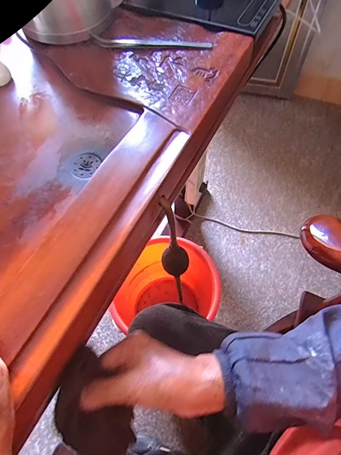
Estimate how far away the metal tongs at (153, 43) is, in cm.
43.2
